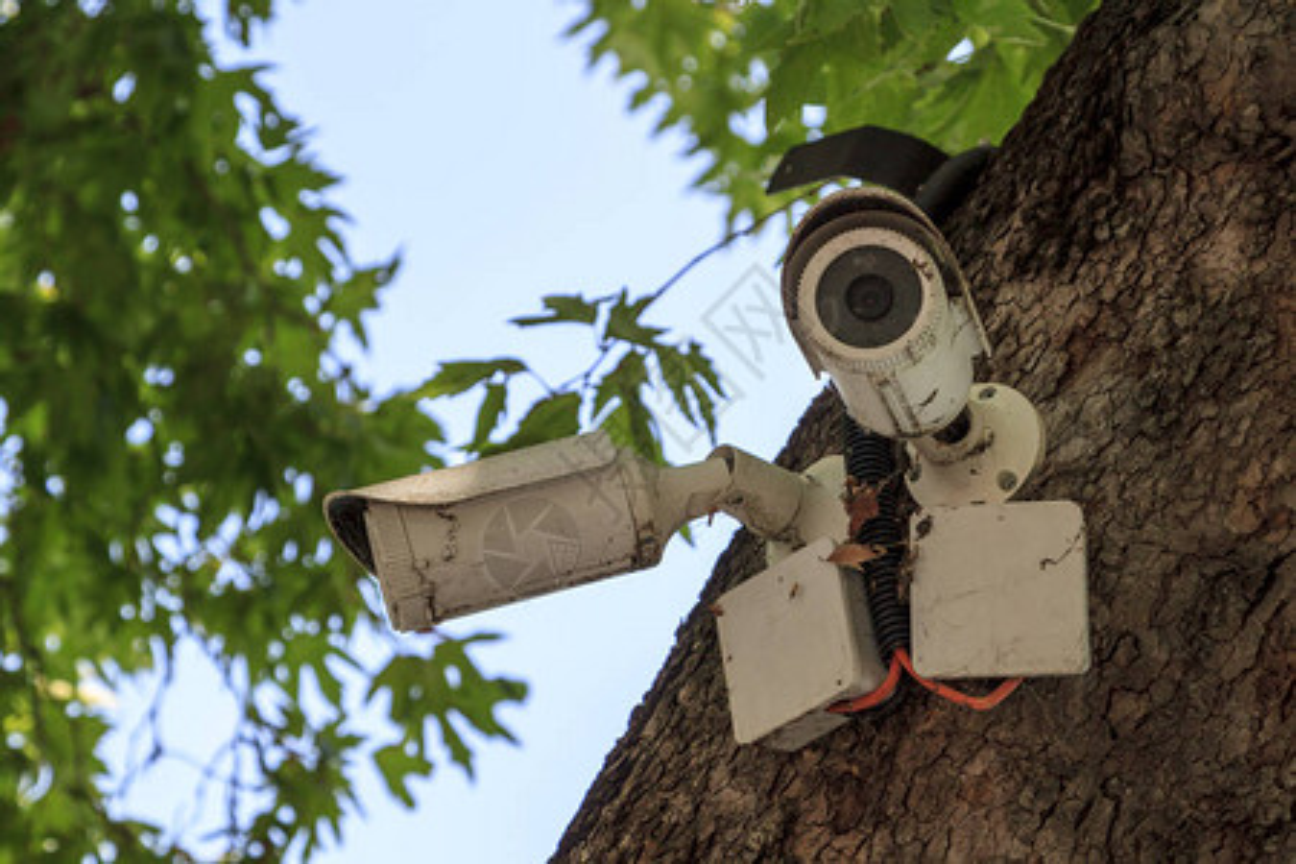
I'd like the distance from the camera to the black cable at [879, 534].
Approx. 1.161 m.
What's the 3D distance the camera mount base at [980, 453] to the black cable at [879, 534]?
Approx. 0.069 m.
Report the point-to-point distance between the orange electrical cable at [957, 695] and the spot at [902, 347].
Approx. 0.182 m.
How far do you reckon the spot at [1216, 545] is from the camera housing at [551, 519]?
Approx. 0.332 m.
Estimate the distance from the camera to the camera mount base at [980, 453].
Approx. 1.175 m.
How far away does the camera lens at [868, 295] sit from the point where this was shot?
Approx. 1.063 m.
